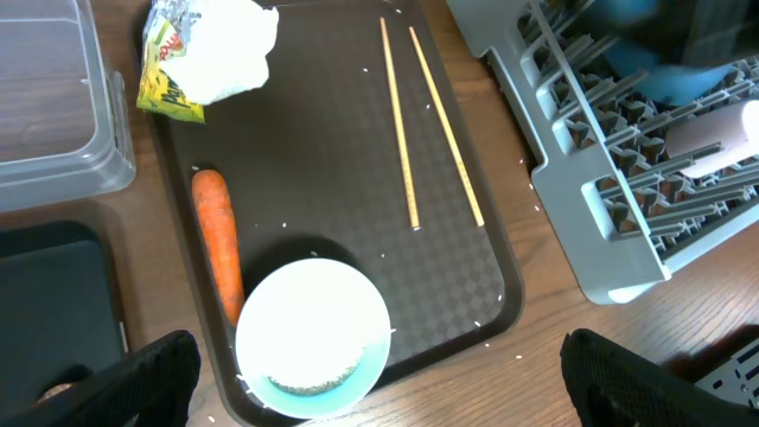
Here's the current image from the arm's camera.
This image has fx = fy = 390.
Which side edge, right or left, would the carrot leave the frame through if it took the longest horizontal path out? Right
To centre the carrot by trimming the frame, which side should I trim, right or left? Right
